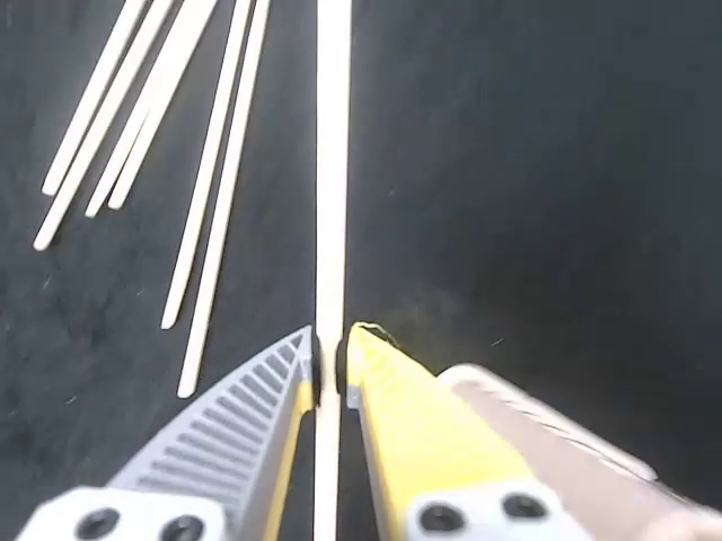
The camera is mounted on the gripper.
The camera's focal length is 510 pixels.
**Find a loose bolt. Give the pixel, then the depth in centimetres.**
This image doesn't seem to have a loose bolt in it.

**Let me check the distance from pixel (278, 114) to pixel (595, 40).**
16.9 centimeters

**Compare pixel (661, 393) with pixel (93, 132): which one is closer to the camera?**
pixel (93, 132)

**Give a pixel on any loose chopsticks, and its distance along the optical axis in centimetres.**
(114, 100), 23.9 centimeters

